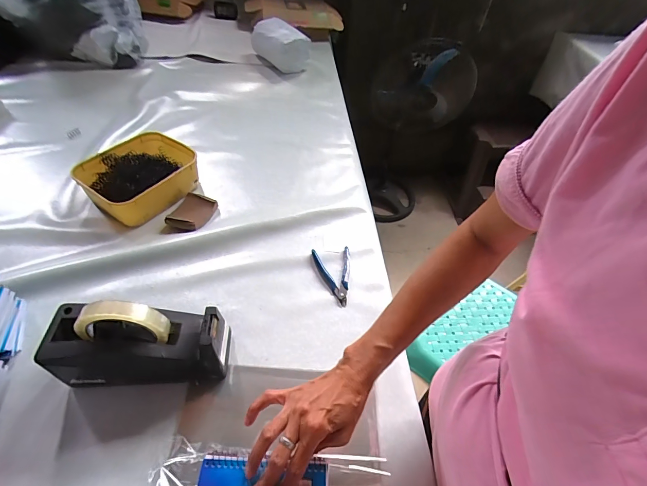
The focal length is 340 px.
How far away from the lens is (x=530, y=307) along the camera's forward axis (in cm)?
21.5

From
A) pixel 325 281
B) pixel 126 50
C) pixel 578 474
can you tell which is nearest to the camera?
pixel 578 474

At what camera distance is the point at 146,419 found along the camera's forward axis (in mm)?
427

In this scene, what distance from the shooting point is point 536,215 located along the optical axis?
28.2 centimetres

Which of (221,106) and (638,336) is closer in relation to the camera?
(638,336)

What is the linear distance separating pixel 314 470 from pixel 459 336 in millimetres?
543

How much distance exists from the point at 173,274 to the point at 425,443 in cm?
46.4

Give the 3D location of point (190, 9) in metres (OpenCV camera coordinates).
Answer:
(-0.571, -0.998, 1.435)

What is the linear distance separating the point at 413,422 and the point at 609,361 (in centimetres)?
32.7

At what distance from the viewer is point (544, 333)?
0.204 m

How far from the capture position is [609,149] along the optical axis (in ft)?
0.621

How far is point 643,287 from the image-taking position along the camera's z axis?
0.160 metres

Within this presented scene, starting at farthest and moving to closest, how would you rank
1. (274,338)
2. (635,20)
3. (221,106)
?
(635,20) → (221,106) → (274,338)

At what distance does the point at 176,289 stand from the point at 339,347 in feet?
0.950

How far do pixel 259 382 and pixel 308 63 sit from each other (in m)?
1.123

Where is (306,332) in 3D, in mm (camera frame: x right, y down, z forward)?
(-26, 140, 525)

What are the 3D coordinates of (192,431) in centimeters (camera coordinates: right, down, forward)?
(-16.4, 23.6, 42.0)

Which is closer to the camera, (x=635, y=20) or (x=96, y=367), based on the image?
(x=96, y=367)

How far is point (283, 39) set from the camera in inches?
44.12

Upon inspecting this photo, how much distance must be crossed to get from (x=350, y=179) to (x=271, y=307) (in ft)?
1.207

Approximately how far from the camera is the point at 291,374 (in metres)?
0.480

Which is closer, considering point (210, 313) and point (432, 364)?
point (210, 313)

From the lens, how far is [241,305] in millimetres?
550
